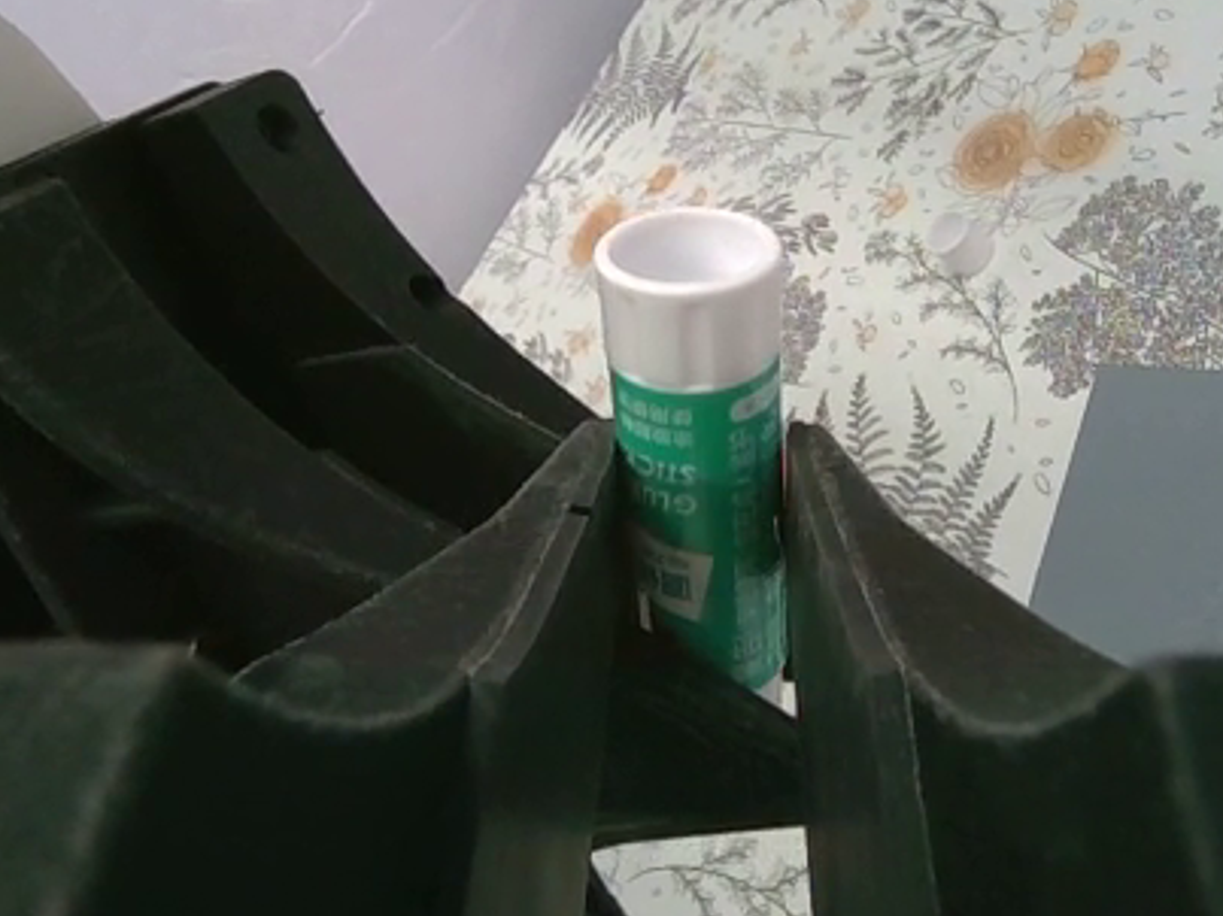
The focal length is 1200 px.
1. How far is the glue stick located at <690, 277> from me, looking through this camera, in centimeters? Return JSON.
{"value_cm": 12.4}
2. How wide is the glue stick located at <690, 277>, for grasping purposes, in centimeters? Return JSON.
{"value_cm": 1.8}
